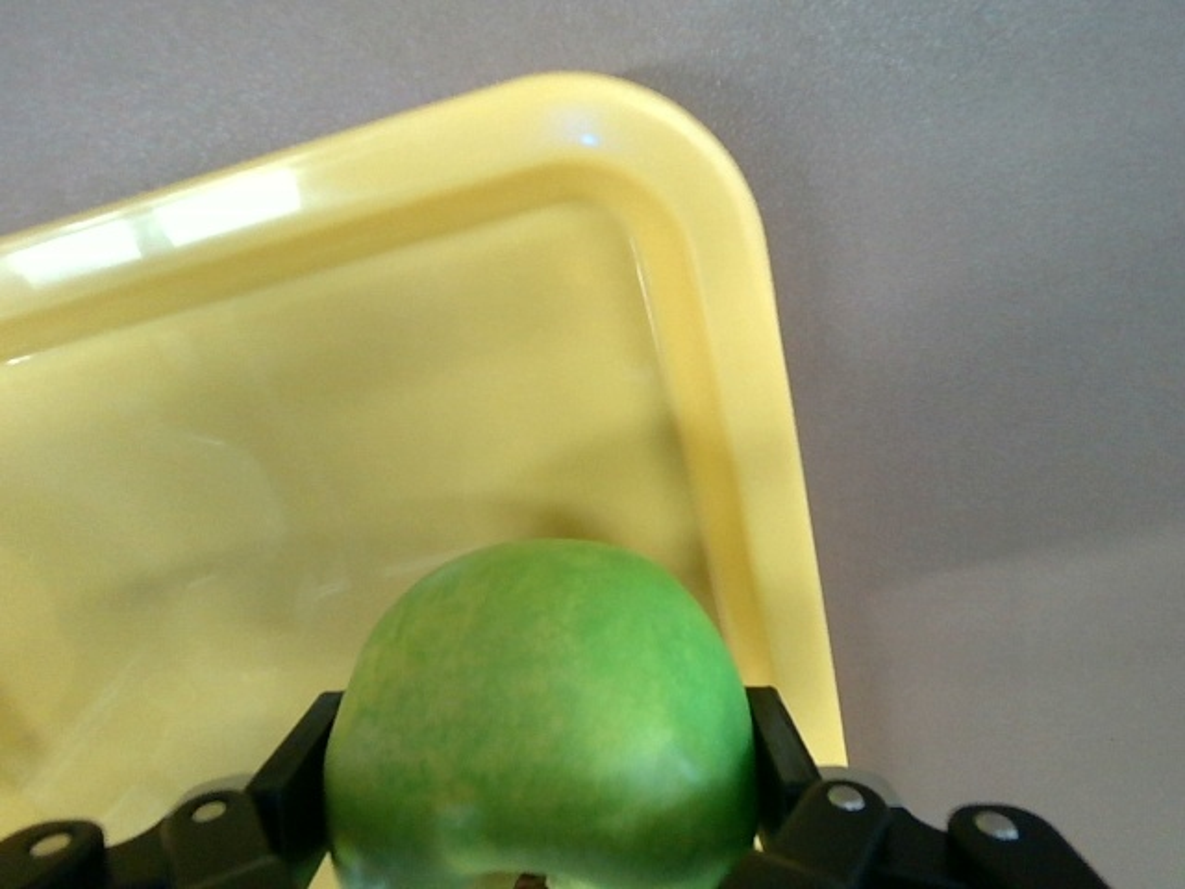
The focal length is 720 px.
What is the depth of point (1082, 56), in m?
0.139
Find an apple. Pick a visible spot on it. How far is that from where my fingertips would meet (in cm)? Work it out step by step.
Where the fingertips would meet: pixel (549, 708), depth ≈ 16.4 cm
Apple: pixel (545, 713), depth ≈ 11.0 cm
Ahead = object depth - fingertip depth = 11.0 - 16.4 = -5.4 cm
Right of the fingertips ≈ 0.3 cm
Down from the fingertips ≈ -1.9 cm
Distance = √(ahead² + right² + down²) = √((-5.4)² + 0.3² + (-1.9)²) = 5.7 cm
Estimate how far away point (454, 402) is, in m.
0.170
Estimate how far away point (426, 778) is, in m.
0.108
